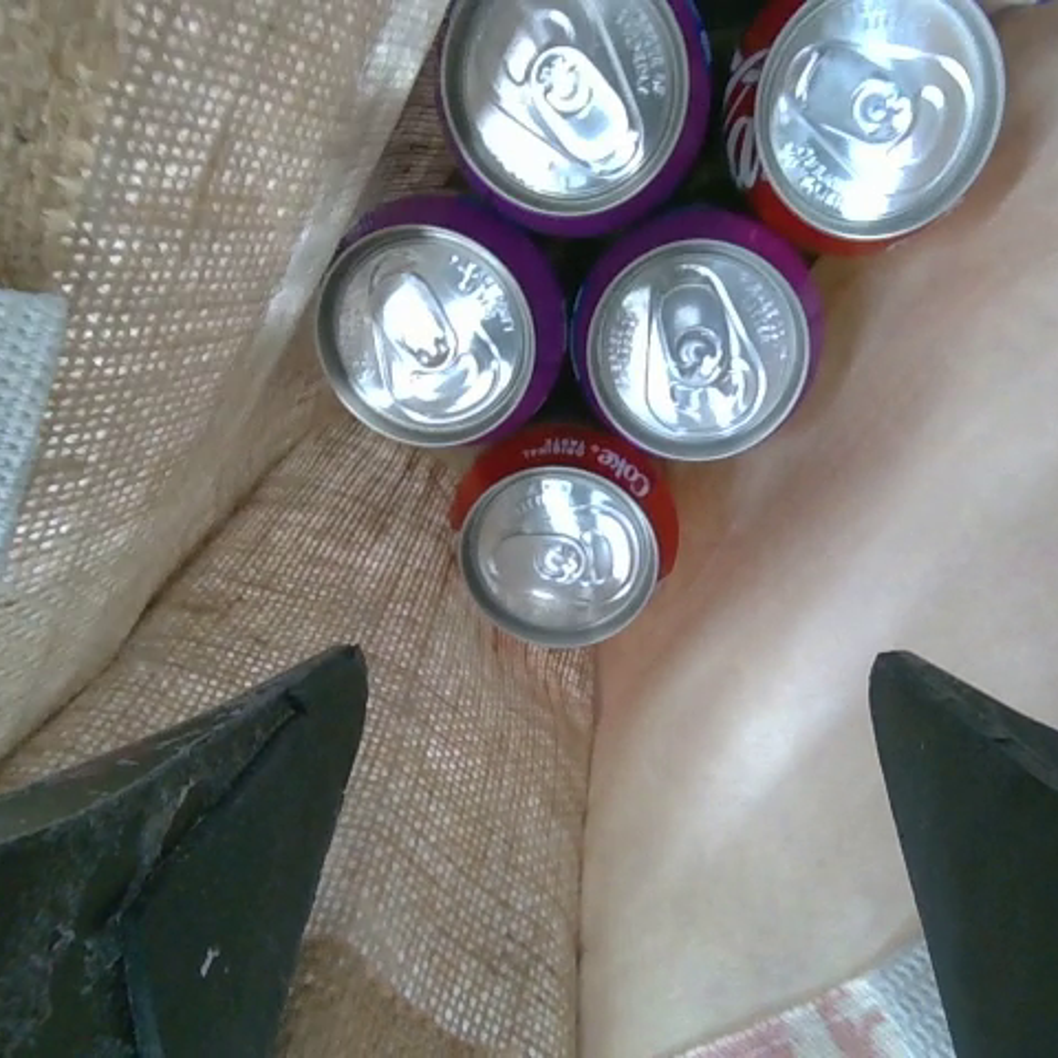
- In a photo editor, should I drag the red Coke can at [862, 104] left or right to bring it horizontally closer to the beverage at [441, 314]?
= left
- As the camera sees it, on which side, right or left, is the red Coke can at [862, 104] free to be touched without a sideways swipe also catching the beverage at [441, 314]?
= right
